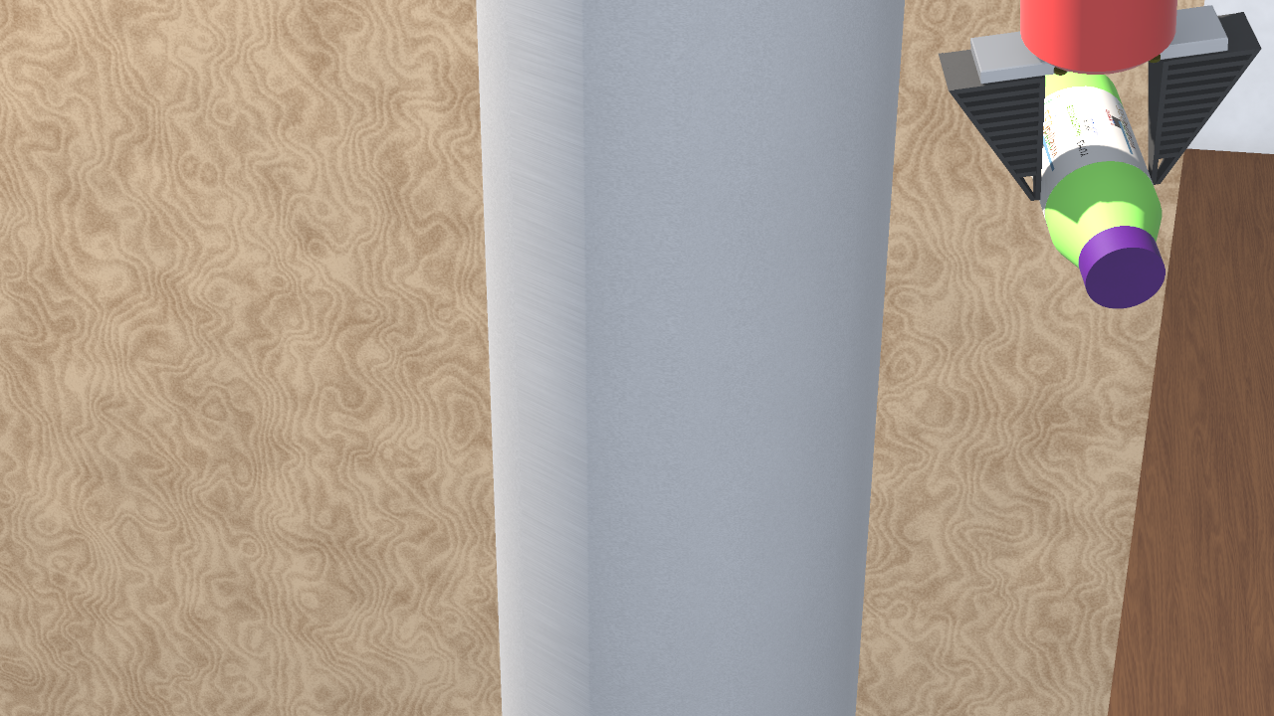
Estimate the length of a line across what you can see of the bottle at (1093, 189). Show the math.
Real size ~ 4.2 cm
Opposite edges: (1041, 207), (1147, 171)
Size in the image = sqrt((1147 - 1041)**2 + (207 - 171)**2) = 112 px
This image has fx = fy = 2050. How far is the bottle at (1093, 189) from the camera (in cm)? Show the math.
Depth = focal length * real size / size in the image = 2050 * 4.2 / 112 = 76.9 cm
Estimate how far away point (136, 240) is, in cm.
103.6
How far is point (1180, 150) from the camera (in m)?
0.794
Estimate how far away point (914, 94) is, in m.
0.913
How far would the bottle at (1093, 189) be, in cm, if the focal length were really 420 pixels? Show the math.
Depth = focal length * real size / size in the image = 420 * 4.2 / 112 = 15.8 cm
